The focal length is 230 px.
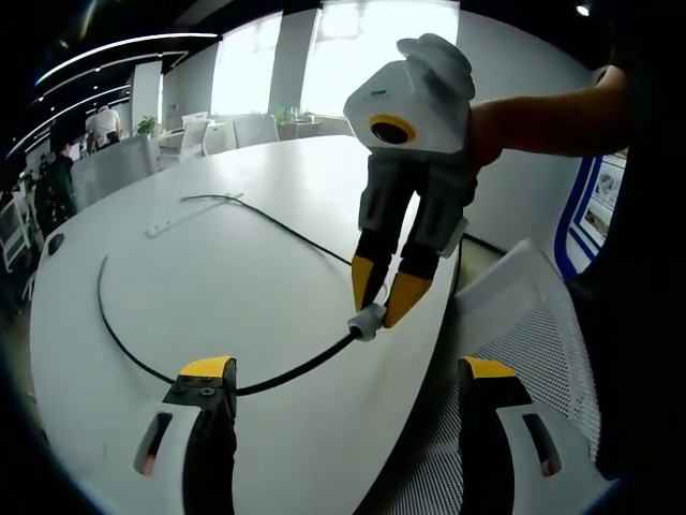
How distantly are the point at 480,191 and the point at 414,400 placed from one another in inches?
92.42

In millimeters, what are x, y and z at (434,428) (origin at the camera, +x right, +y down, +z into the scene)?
(102, 195, 194)

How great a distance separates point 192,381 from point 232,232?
41.5cm

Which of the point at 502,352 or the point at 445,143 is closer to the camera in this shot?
the point at 445,143

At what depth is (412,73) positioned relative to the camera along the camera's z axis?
0.088 meters

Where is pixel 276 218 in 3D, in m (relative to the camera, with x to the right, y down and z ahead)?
(-0.161, -0.094, 0.494)

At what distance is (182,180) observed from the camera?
641 mm

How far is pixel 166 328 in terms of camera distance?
0.746ft

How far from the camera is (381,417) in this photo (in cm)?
19.9

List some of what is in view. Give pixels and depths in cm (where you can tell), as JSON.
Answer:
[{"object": "gland", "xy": [367, 320], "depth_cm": 16.2}, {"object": "cable", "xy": [293, 372]}]

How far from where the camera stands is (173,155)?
1.881 metres

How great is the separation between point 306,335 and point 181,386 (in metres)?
0.218

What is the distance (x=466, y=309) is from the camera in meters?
0.336

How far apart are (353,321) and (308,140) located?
64.42 inches

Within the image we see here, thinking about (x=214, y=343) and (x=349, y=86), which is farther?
(x=349, y=86)

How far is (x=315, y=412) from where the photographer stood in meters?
0.196

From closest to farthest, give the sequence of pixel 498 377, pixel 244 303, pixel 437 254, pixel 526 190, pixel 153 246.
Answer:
1. pixel 498 377
2. pixel 437 254
3. pixel 244 303
4. pixel 153 246
5. pixel 526 190

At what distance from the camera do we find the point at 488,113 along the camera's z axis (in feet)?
0.449
